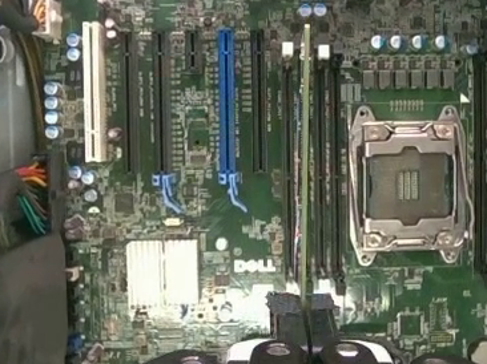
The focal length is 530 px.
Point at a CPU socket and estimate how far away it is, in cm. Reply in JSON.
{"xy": [409, 193], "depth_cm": 33.8}
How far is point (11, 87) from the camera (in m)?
0.303
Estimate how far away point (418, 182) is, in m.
0.339
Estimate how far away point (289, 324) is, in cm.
13.0
